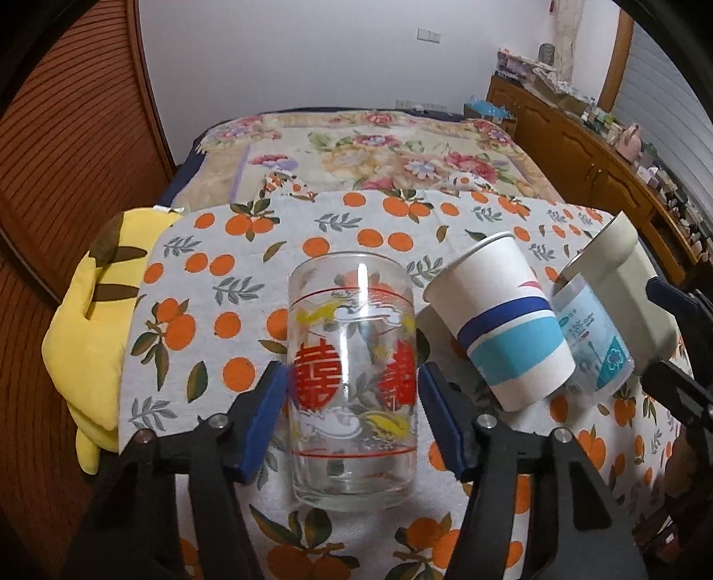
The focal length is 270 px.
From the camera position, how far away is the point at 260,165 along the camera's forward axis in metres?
0.677

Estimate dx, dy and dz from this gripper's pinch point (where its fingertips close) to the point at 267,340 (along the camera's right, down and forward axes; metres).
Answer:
(-0.053, -0.008, 0.030)

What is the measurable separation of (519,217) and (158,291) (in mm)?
352

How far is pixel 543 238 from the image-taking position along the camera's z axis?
240mm

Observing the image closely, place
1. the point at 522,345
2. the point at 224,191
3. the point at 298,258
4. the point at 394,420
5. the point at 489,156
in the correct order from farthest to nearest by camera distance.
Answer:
the point at 489,156 → the point at 224,191 → the point at 298,258 → the point at 522,345 → the point at 394,420

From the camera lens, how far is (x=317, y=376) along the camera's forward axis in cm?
9.8

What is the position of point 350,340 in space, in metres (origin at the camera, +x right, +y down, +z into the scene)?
(-0.002, 0.016, 0.101)

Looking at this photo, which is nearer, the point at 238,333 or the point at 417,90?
the point at 238,333

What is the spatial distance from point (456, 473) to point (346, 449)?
0.129 feet

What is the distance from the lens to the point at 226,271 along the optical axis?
0.608 ft

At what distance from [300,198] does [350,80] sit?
6.036 ft

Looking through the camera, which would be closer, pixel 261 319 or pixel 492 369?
pixel 492 369

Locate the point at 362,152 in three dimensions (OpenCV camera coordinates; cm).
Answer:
(2.5, -46.4, 79.6)

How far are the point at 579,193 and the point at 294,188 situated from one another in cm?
152.3

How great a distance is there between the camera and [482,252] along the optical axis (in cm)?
12.6

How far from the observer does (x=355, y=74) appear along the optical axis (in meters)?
1.408

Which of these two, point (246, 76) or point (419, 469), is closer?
point (419, 469)

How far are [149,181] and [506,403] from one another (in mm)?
1050

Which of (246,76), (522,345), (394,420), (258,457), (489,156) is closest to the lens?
(258,457)

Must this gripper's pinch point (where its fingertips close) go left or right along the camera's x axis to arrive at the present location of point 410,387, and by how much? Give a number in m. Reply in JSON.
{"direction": "right", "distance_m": 0.023}

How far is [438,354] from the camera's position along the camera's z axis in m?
0.163

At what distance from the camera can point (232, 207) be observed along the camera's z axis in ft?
0.737

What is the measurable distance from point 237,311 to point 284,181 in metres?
0.525

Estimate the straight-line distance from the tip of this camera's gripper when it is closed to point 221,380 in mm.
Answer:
82

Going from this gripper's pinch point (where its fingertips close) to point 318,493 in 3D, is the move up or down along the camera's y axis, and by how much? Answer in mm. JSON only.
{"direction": "down", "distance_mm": 38}

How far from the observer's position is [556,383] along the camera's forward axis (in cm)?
10.5

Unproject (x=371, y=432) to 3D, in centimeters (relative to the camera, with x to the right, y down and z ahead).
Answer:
(0.6, 4.8, 8.9)
